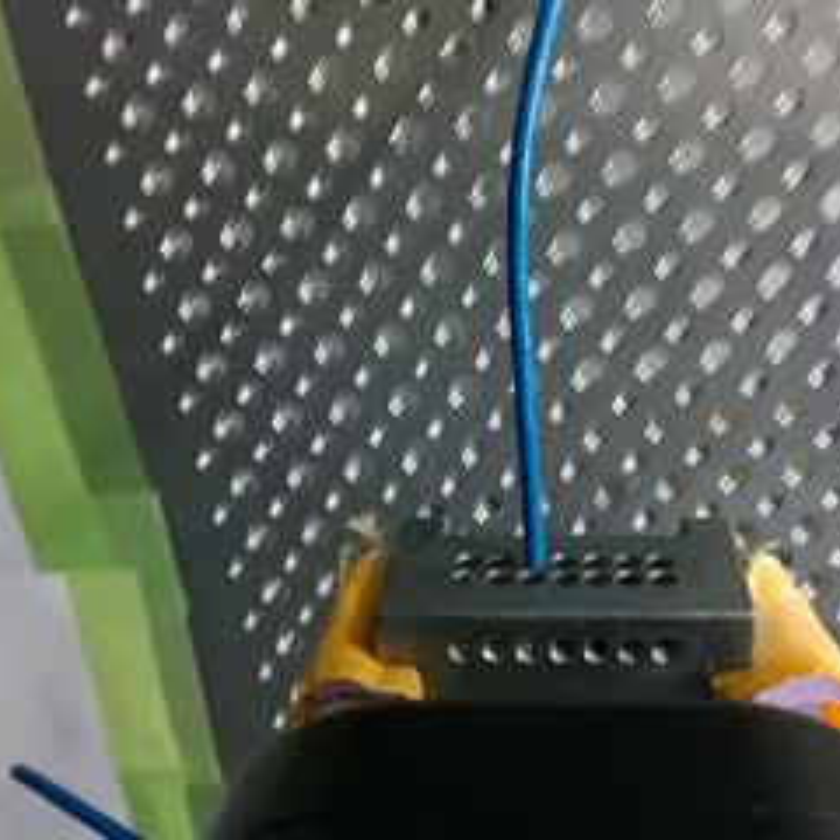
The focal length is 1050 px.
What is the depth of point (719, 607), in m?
0.114
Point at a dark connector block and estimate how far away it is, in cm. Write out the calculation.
Location: (565, 649)
Edge pixels: (376, 604), (751, 614)
Size in the image = sqrt((751 - 376)**2 + (614 - 604)**2) = 375 px
Actual size ~ 4.1 cm
Distance = focal length * actual size / size in the image = 1050 * 4.1 / 375 = 11.5 cm
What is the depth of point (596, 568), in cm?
12.4
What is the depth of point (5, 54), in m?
0.317
